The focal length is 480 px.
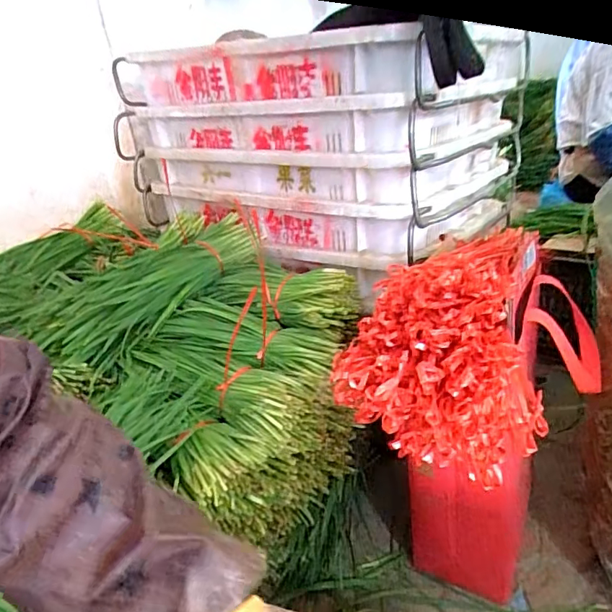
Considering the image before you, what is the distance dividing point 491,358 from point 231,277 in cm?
43.6

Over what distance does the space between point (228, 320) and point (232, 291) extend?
72mm

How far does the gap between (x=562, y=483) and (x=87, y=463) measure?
81.5 cm

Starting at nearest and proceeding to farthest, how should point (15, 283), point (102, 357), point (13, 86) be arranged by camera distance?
point (102, 357) < point (15, 283) < point (13, 86)

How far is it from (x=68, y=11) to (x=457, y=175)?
31.41 inches

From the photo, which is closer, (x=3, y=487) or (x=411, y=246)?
(x=3, y=487)

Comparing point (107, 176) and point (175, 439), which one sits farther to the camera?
point (107, 176)

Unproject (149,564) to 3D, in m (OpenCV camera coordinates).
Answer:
(-0.082, 0.136, 0.250)

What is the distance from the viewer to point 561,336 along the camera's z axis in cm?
59.4

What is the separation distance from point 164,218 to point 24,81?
0.403 m

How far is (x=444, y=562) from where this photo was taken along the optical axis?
2.173ft

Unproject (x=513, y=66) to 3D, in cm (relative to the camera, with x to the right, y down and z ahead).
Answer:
(36.7, -42.4, 84.0)

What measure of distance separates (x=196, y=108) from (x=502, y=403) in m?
0.654

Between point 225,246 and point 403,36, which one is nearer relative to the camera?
point 403,36

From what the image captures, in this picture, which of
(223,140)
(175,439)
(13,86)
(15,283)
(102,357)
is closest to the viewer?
(175,439)

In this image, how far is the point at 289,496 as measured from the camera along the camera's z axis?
605 millimetres

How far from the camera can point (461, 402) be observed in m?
0.432

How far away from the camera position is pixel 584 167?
1360 mm

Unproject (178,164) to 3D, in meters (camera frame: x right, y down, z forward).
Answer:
(-0.238, -0.263, 0.887)

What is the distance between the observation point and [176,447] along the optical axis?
549 mm

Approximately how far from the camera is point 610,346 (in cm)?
60.3

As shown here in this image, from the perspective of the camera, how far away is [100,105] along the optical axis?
967 mm

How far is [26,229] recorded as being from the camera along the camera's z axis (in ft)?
3.171
